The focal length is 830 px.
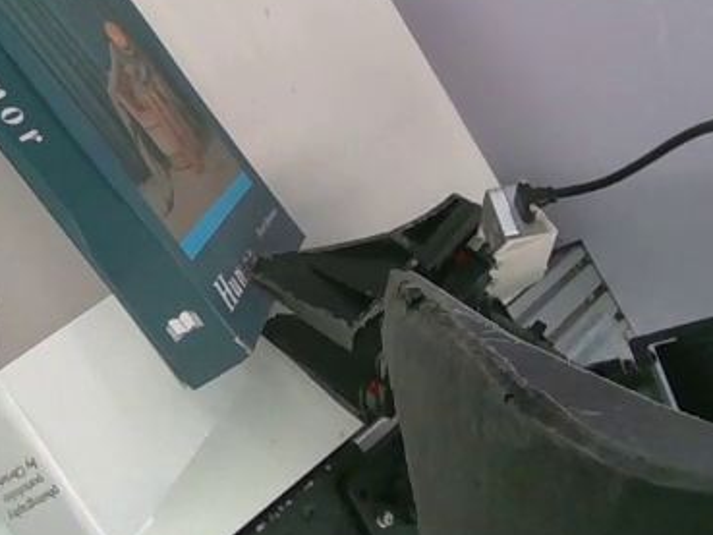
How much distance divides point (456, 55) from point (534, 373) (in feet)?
2.55

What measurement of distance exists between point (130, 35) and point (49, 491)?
295 mm

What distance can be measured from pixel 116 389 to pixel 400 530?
25.9 centimetres

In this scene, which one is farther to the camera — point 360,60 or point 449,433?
point 360,60

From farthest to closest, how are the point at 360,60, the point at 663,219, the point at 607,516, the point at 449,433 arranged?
the point at 663,219, the point at 360,60, the point at 449,433, the point at 607,516

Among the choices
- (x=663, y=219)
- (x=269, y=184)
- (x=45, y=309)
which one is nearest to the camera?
(x=45, y=309)

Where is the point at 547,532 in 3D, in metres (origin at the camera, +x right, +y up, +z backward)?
(0.018, -0.026, -0.090)

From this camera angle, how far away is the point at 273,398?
21.28 inches

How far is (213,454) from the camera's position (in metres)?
0.50

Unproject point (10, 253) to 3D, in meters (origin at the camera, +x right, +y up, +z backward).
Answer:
(-0.154, 0.005, -0.350)

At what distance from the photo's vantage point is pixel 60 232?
1.275 ft

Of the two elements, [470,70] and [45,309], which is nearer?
[45,309]

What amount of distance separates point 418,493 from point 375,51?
65.0 centimetres

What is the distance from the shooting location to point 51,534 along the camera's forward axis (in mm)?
320

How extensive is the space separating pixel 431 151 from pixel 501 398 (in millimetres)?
661

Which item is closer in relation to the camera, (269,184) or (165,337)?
(165,337)

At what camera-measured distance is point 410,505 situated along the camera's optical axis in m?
0.57

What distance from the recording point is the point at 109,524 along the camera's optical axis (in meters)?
0.32

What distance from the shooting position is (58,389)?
13.24 inches

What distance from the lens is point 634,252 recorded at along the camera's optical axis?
2.727 feet

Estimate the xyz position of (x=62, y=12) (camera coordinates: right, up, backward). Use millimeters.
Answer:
(-163, 142, -432)

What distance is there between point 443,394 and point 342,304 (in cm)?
31.7

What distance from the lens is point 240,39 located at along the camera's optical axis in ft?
2.06
